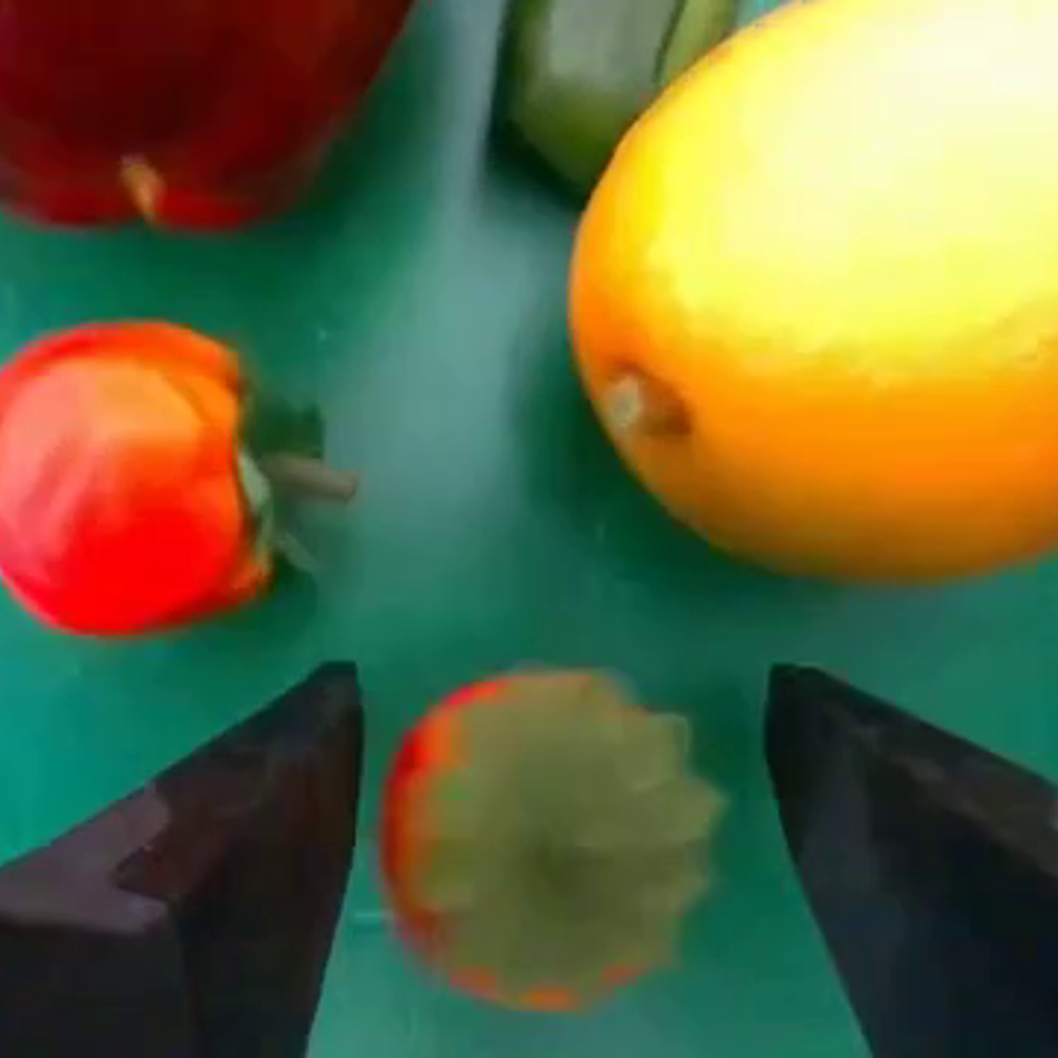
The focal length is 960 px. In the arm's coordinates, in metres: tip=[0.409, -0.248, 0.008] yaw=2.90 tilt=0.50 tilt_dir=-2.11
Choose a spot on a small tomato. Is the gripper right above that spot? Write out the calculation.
Small tomato: pixel (545, 833)
Spot straight below the gripper: (569, 704)
Offset right in the image ≈ -0.007 m
Offset up in the image ≈ -0.011 m
Image right, in the arm's axes = (cos(yaw), sin(yaw)) = (cos(2.90), sin(2.90)) = (-0.971, 0.239)
Image up, in the arm's axes = (-sin(yaw), cos(yaw)) = (-0.239, -0.971)
Move = offset right · image right + offset up · image up = -0.007 · (-0.971, 0.239) + (-0.011) · (-0.239, -0.971) = (0.009, 0.009) m
Target = tip + move = (0.409, -0.248) + (0.009, 0.009) = (0.418, -0.239) m
Length of the move = √(0.009² + 0.009²) = 0.013 m
Lined up (within 0.02 m)? 0.013 < 0.02, so yes
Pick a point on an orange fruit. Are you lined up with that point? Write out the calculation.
Orange fruit: pixel (991, 280)
Spot straight below the gripper: (569, 704)
Offset right in the image ≈ 0.021 m
Offset up in the image ≈ 0.033 m
Image right, in the arm's axes = (cos(yaw), sin(yaw)) = (cos(2.90), sin(2.90)) = (-0.971, 0.239)
Image up, in the arm's axes = (-sin(yaw), cos(yaw)) = (-0.239, -0.971)
Move = offset right · image right + offset up · image up = 0.021 · (-0.971, 0.239) + 0.033 · (-0.239, -0.971) = (-0.028, -0.027) m
Target = tip + move = (0.409, -0.248) + (-0.028, -0.027) = (0.381, -0.275) m
Length of the move = √((-0.028)² + (-0.027)²) = 0.039 m
Lined up (within 0.02 m)? 0.039 ≥ 0.02, so no
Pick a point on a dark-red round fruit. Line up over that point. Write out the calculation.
Dark-red round fruit: pixel (77, 107)
Spot straight below the gripper: (569, 704)
Offset right in the image ≈ -0.045 m
Offset up in the image ≈ 0.046 m
Image right, in the arm's axes = (cos(yaw), sin(yaw)) = (cos(2.90), sin(2.90)) = (-0.971, 0.239)
Image up, in the arm's axes = (-sin(yaw), cos(yaw)) = (-0.239, -0.971)
Move = offset right · image right + offset up · image up = -0.045 · (-0.971, 0.239) + 0.046 · (-0.239, -0.971) = (0.033, -0.055) m
Target = tip + move = (0.409, -0.248) + (0.033, -0.055) = (0.442, -0.303) m
Length of the move = √(0.033² + (-0.055)²) = 0.064 m
Lined up before the move (within 0.02 m)? 0.064 ≥ 0.02, so no
